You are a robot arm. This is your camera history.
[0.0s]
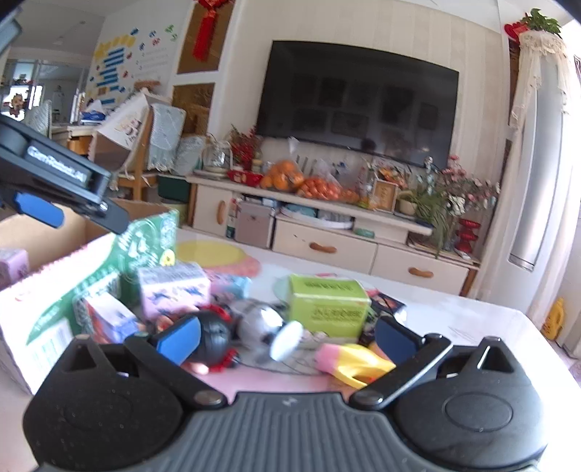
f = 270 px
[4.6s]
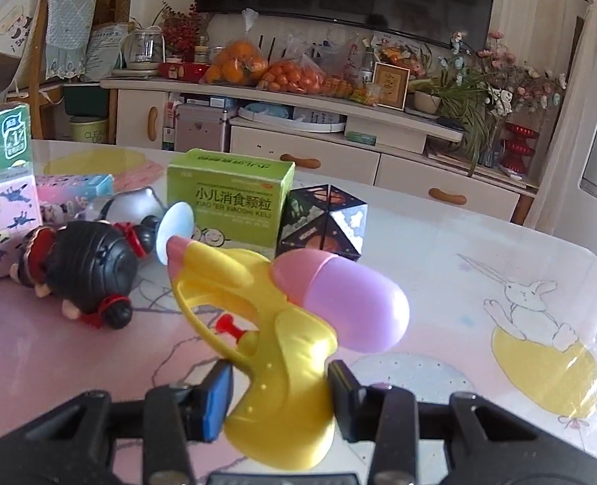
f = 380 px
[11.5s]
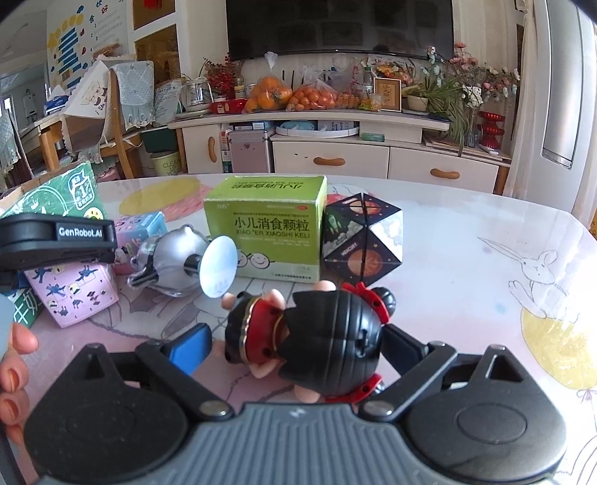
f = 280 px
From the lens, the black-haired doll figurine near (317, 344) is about 101 mm away.
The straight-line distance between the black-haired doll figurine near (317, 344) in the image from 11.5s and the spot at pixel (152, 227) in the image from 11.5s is 186 mm.
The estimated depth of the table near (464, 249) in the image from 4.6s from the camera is 352 mm.
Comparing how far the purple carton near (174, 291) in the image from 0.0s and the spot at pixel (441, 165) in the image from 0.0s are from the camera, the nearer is the purple carton near (174, 291) in the image from 0.0s.
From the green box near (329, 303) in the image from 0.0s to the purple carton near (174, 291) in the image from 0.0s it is 149 mm.
